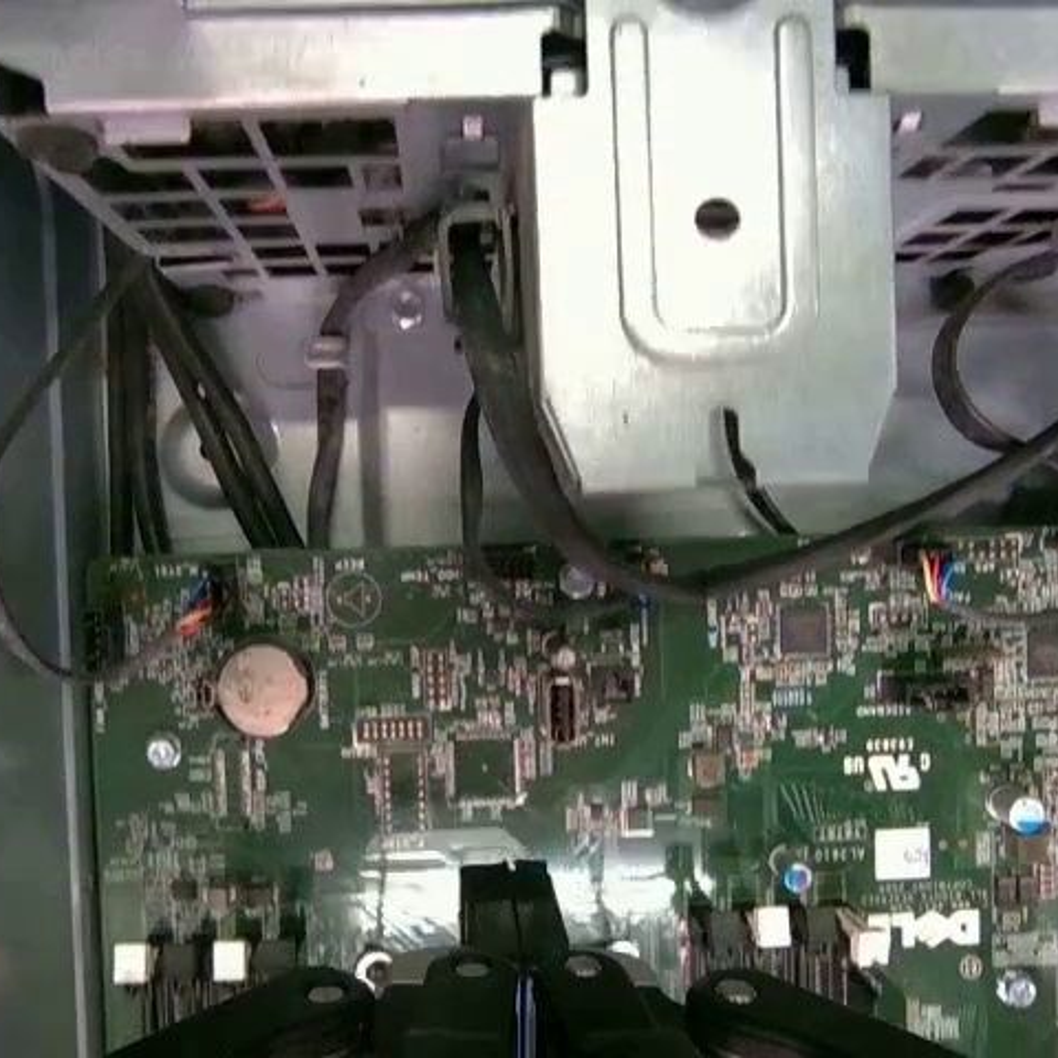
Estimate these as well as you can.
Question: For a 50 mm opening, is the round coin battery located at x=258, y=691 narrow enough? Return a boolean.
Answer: true

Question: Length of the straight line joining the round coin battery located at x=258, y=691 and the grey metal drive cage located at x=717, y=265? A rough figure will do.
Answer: Somewhere around 129 mm.

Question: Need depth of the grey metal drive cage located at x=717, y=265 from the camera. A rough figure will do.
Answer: Its depth is about 116 mm.

